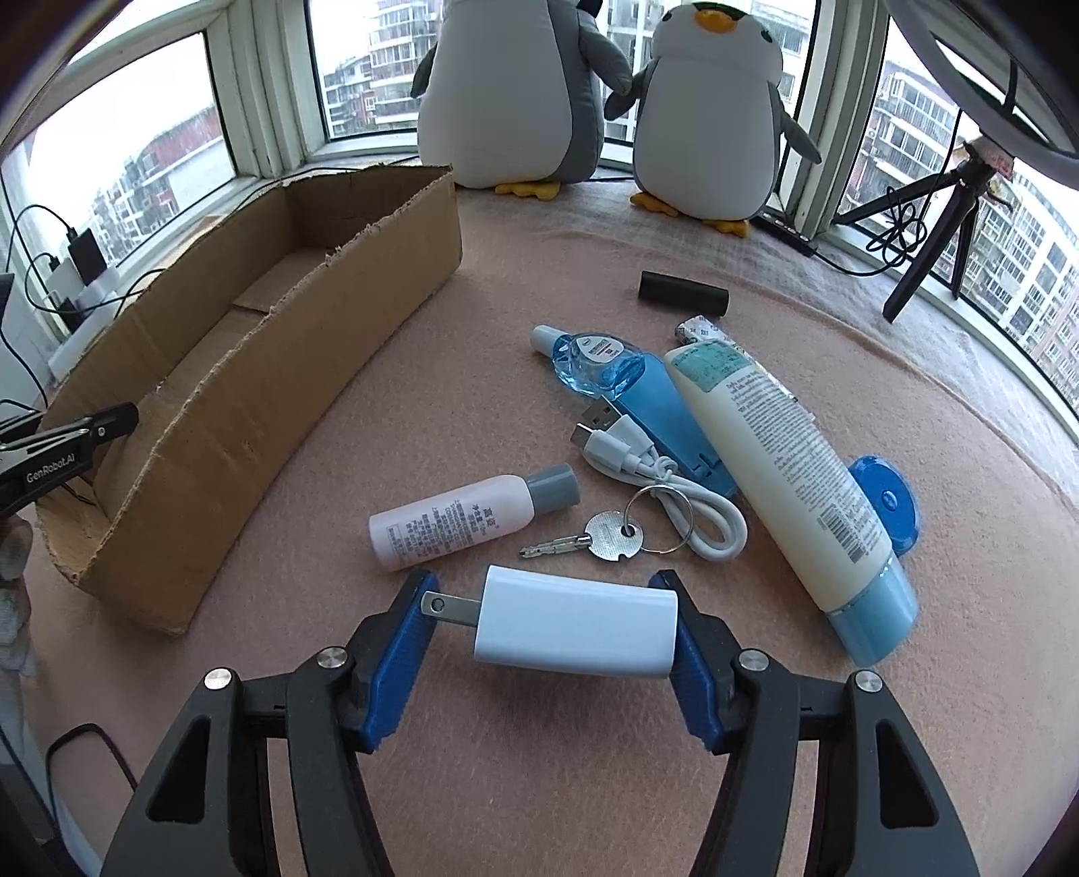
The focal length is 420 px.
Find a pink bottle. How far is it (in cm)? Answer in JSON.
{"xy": [466, 520], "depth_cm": 12.9}
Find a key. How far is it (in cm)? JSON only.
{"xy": [594, 537], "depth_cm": 14.3}
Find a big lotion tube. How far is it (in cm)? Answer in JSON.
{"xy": [783, 473], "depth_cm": 12.3}
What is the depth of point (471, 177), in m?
0.30
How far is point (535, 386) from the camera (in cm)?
18.2
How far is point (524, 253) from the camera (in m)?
0.24
